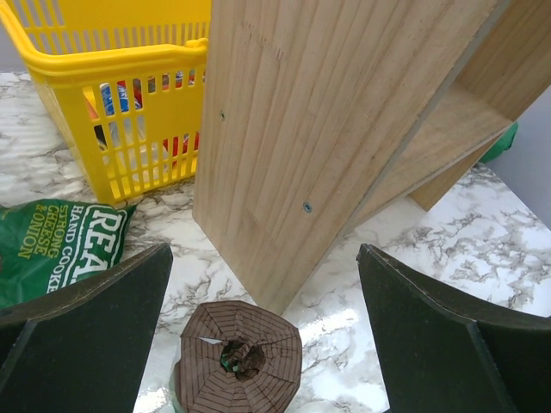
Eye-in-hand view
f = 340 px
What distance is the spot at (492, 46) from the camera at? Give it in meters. 0.462
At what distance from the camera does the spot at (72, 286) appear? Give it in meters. 0.097
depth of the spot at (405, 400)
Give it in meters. 0.097
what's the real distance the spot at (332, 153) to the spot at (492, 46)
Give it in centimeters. 39.1
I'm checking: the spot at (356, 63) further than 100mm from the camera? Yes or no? yes
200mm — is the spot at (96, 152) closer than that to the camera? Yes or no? no
